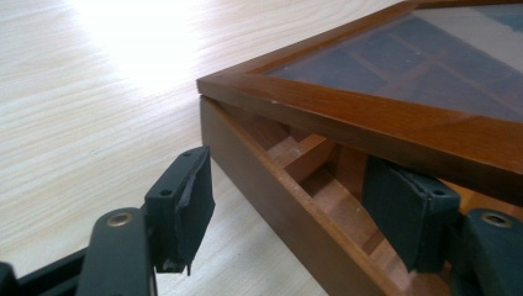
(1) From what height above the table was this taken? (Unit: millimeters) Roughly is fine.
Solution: 166mm
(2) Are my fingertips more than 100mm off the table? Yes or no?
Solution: no
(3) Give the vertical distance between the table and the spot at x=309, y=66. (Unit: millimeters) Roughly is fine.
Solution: 62mm
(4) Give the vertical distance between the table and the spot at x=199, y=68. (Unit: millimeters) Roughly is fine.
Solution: 0mm
